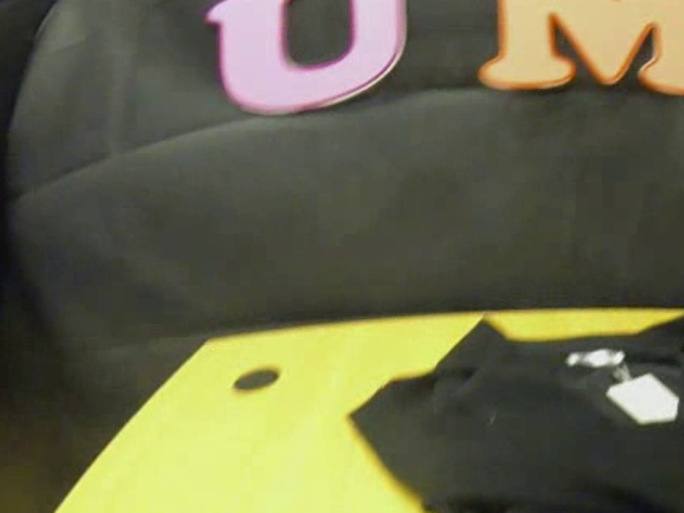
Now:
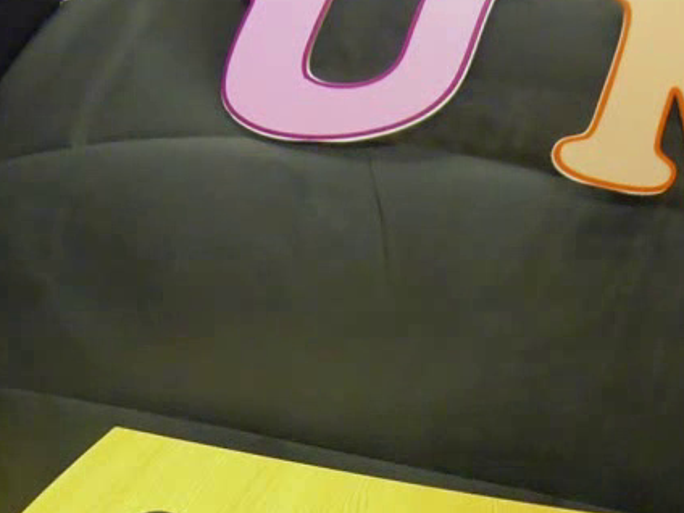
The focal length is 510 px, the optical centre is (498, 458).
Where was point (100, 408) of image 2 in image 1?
[191, 337]
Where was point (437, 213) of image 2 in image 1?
[415, 131]
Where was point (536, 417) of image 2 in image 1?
[533, 258]
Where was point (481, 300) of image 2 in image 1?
[465, 182]
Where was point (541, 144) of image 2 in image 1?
[472, 71]
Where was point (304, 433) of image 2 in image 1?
[360, 312]
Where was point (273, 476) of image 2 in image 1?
[344, 333]
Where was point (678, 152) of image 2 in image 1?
[570, 53]
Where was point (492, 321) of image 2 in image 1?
[478, 195]
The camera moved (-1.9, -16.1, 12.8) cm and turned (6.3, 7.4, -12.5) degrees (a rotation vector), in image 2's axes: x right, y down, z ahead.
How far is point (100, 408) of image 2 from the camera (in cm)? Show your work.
In image 1: (191, 337)
Lens distortion: too large to triangulate
Depth by eye ≈ 46.1 cm
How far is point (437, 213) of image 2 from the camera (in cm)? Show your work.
In image 1: (415, 131)
Lens distortion: too large to triangulate
Depth by eye ≈ 37.8 cm
